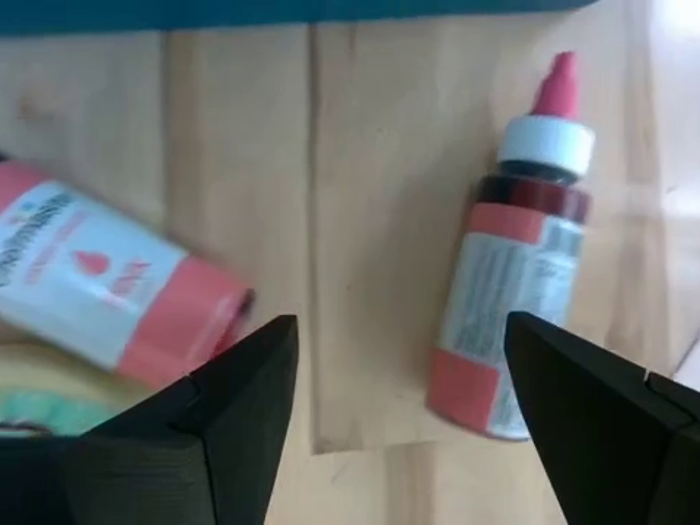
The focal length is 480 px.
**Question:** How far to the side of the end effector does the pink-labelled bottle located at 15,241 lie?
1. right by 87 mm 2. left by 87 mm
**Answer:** 2.

